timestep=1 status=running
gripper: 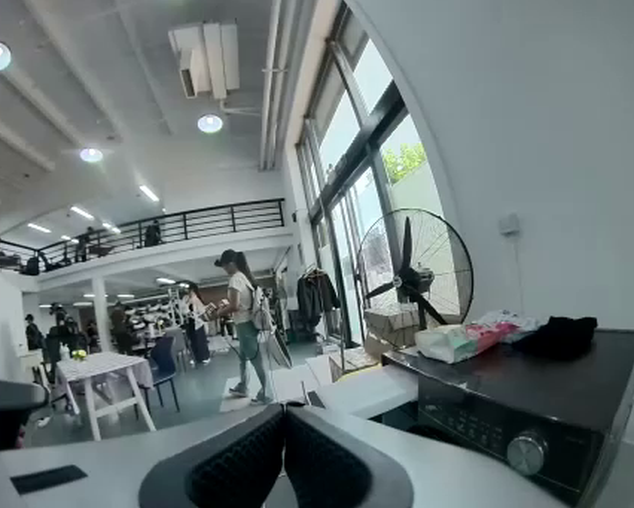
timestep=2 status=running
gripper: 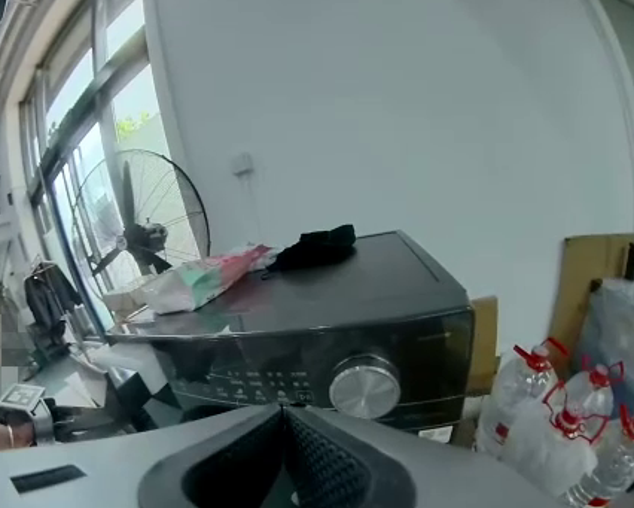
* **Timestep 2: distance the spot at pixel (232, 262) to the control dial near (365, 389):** 0.33 m
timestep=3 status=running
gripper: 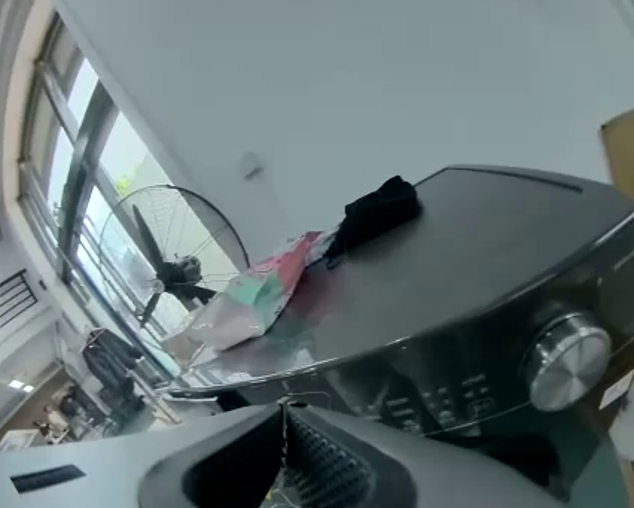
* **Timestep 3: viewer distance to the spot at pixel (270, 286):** 0.29 m
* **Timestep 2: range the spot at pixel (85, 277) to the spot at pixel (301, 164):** 3.05 m
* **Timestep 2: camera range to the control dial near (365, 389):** 0.17 m
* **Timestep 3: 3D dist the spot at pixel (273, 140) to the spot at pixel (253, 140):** 0.08 m
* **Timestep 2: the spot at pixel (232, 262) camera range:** 0.41 m
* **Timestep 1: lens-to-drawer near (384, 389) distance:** 0.49 m
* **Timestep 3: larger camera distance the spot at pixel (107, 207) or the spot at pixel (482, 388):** the spot at pixel (107, 207)
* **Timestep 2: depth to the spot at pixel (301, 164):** 0.92 m
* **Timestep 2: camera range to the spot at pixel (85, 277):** 1.96 m
